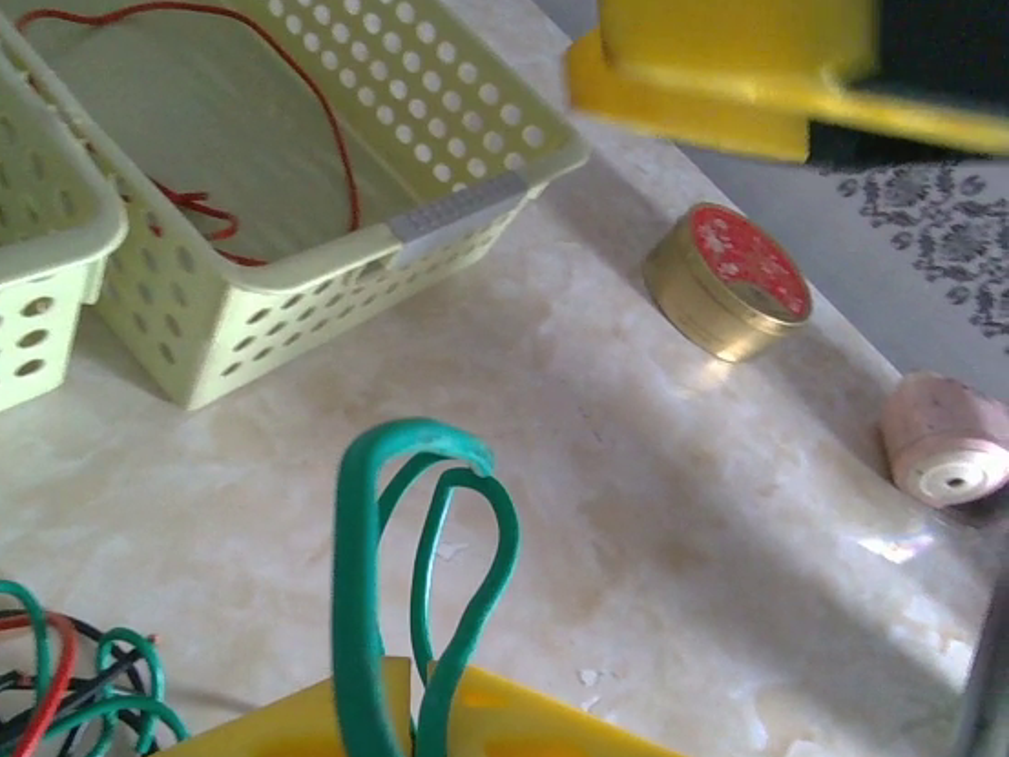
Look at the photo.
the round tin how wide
0.090 metres.
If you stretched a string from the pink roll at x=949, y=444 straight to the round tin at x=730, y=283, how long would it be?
0.159 metres.
